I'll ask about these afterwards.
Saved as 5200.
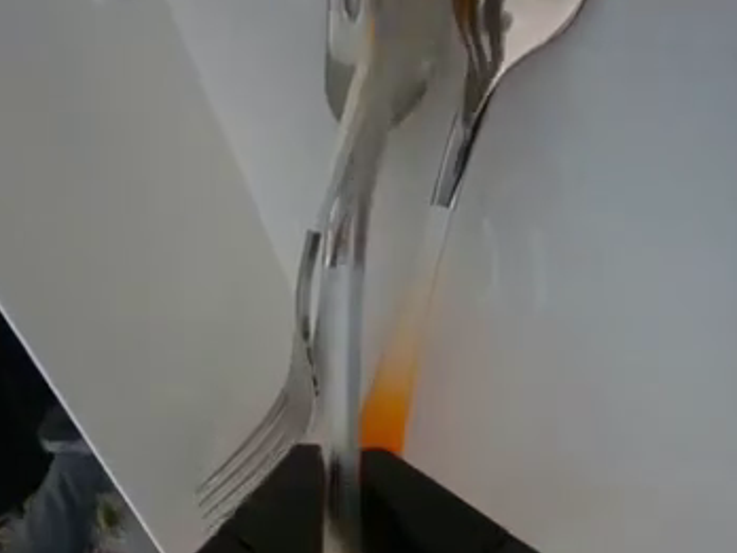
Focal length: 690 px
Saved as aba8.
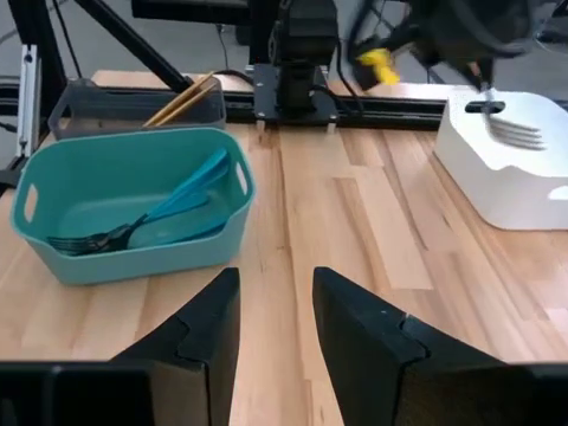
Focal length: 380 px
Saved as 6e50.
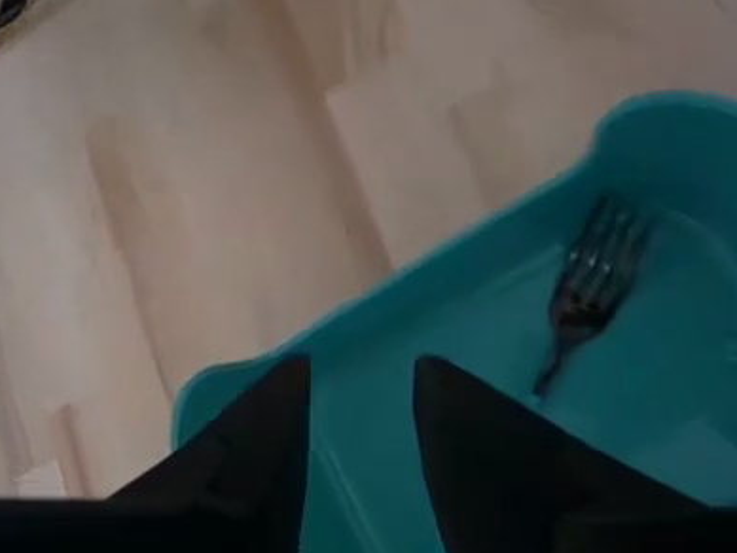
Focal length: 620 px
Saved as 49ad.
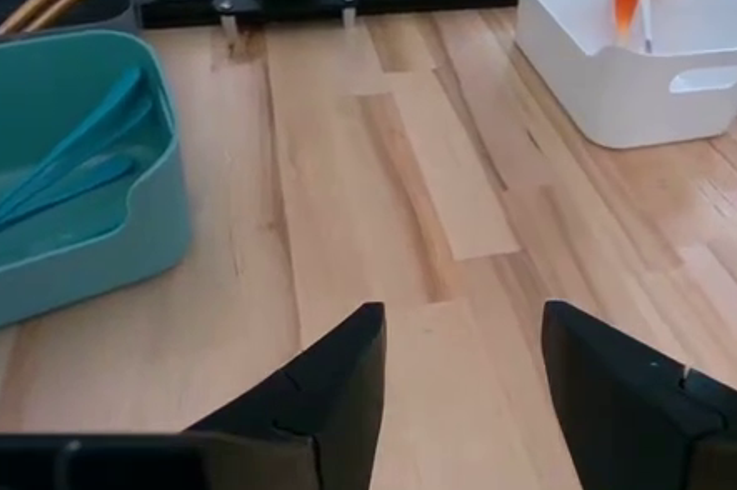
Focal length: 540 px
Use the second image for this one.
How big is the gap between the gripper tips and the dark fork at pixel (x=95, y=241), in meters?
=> 0.317
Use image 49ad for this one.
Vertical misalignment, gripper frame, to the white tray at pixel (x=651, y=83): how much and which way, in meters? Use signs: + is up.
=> 0.021
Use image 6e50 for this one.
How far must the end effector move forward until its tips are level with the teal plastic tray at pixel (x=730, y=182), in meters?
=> 0.078
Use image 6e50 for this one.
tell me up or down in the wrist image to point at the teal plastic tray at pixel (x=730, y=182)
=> up
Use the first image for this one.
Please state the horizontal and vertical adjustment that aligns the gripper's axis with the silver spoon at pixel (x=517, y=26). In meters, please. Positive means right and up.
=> 0.034, 0.072
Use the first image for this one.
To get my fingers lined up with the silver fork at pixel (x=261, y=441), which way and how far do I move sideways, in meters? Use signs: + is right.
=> -0.018
